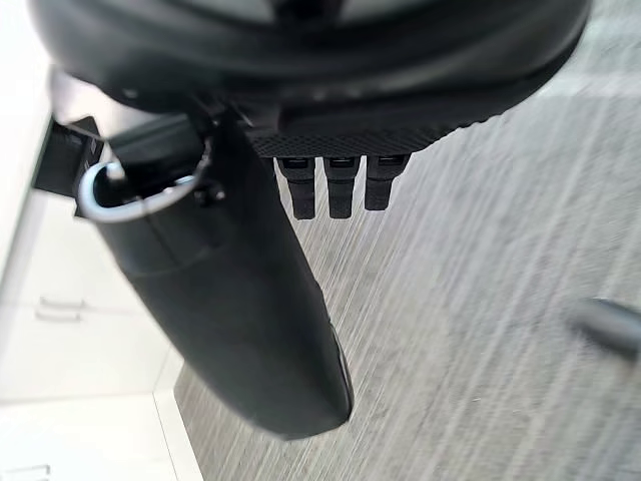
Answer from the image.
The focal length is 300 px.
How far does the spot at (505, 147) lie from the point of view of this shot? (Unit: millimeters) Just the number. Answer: 704
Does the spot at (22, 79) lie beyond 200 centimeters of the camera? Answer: no
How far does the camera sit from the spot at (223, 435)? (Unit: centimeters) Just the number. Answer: 117.9
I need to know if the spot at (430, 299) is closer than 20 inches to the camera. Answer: no
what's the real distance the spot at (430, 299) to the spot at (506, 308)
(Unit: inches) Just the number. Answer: 6.5
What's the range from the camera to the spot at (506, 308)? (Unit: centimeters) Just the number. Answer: 62.3
